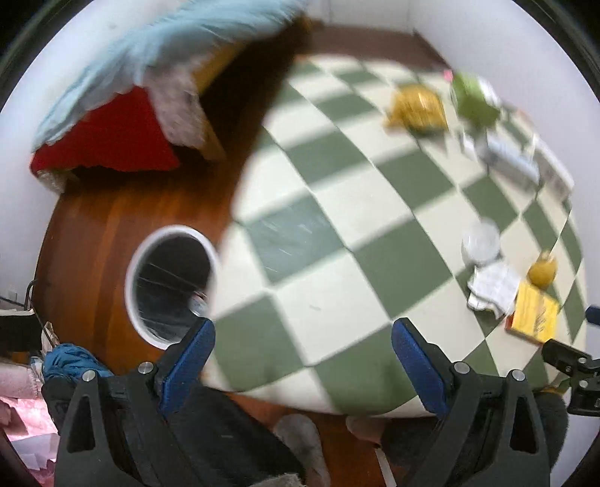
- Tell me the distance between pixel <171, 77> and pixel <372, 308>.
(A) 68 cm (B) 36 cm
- (A) 68 cm
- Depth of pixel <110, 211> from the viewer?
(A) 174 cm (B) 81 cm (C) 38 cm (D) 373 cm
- (B) 81 cm
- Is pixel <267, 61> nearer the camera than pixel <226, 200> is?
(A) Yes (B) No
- (B) No
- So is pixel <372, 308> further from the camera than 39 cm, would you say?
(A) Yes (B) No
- (B) No
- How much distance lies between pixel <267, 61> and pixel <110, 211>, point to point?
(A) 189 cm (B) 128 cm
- (B) 128 cm
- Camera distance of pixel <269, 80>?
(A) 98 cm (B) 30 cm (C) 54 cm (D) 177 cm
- (A) 98 cm
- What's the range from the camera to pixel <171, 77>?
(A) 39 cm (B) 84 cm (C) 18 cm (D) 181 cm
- (A) 39 cm
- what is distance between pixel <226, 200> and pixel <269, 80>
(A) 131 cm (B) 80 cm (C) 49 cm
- (B) 80 cm
